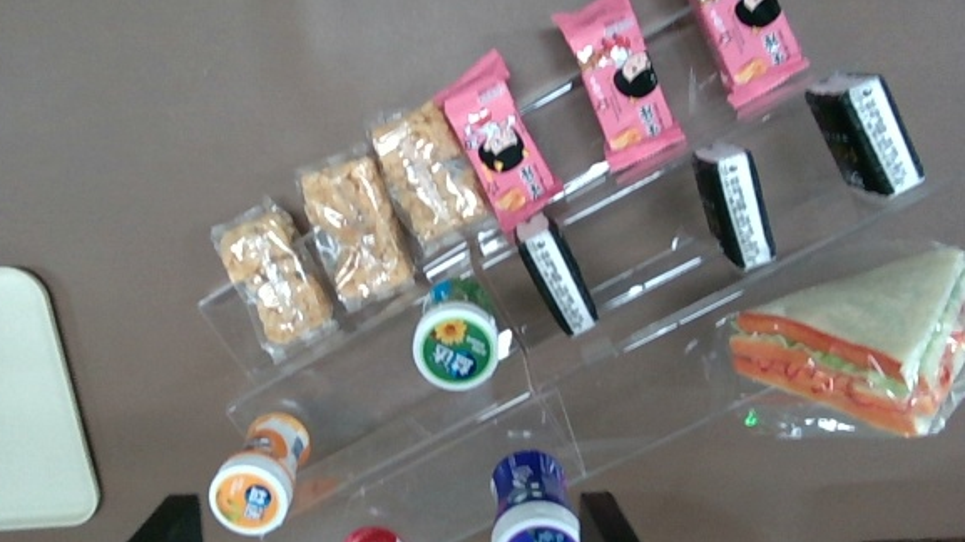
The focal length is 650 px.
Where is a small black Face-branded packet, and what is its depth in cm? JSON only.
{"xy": [855, 111], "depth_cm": 38.9}
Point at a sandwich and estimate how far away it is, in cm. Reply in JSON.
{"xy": [870, 343], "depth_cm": 32.7}
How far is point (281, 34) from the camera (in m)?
0.527
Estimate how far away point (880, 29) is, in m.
0.499
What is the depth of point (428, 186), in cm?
50.0
